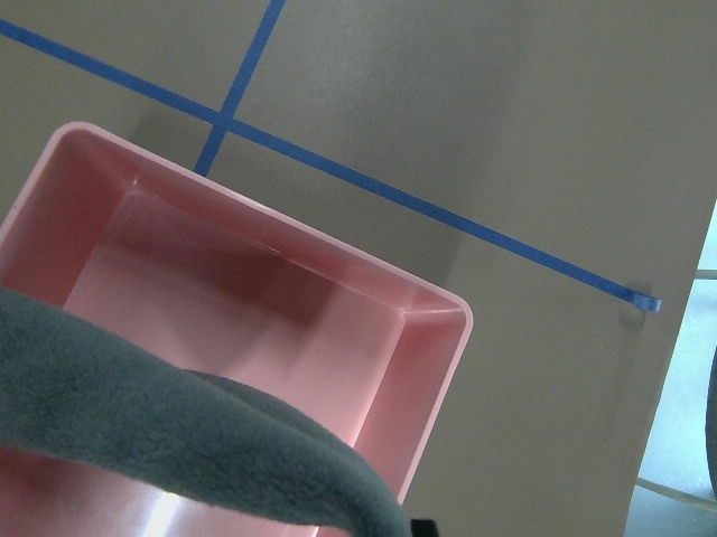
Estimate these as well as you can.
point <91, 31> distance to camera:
373 mm
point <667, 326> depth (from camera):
430 mm
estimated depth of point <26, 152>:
360 mm
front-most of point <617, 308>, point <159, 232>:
point <159, 232>
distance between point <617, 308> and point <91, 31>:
457 mm
